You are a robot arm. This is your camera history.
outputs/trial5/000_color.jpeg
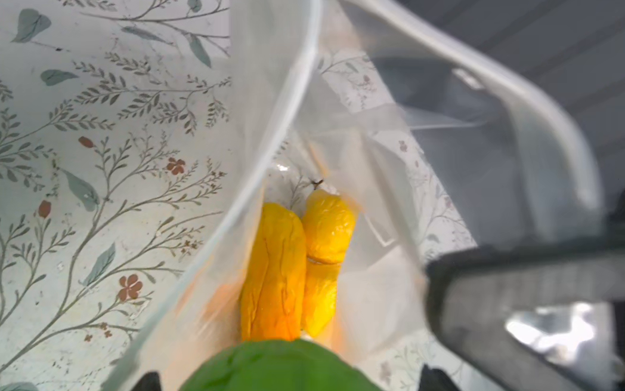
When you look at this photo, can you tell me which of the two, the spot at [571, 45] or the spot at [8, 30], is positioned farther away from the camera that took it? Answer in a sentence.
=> Of the spot at [571, 45] and the spot at [8, 30], the one with the larger depth is the spot at [571, 45].
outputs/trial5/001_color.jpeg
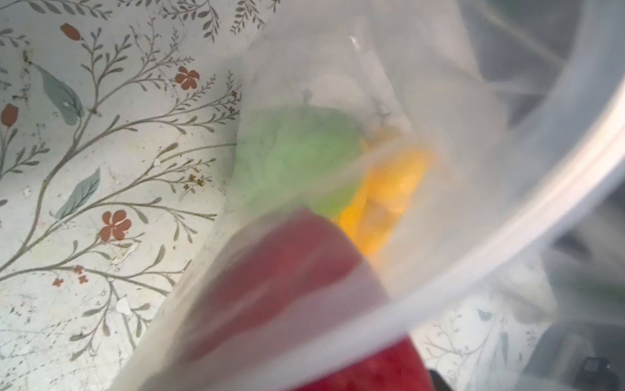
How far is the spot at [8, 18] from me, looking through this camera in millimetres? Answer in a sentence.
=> The spot at [8, 18] lies at roughly 180 mm from the camera.
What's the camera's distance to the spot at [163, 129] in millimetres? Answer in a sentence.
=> The spot at [163, 129] is at a depth of 224 mm.
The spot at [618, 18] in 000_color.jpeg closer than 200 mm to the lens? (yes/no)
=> no
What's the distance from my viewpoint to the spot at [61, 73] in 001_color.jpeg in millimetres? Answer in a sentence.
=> The camera sees the spot at [61, 73] in 001_color.jpeg at a depth of 193 mm.
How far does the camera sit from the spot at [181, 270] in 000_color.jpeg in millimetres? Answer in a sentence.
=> The depth of the spot at [181, 270] in 000_color.jpeg is 282 mm.
